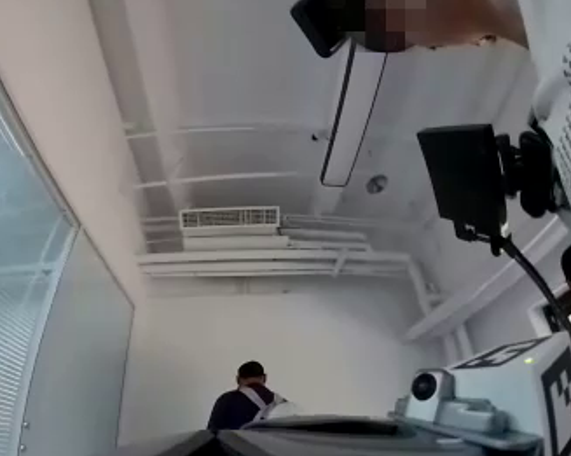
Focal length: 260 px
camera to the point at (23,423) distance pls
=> Around 1.7 feet
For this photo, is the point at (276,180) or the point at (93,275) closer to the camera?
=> The point at (93,275)
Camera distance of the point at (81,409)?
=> Around 3.2 feet
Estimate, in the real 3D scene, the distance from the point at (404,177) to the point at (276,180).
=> Around 4.1 feet
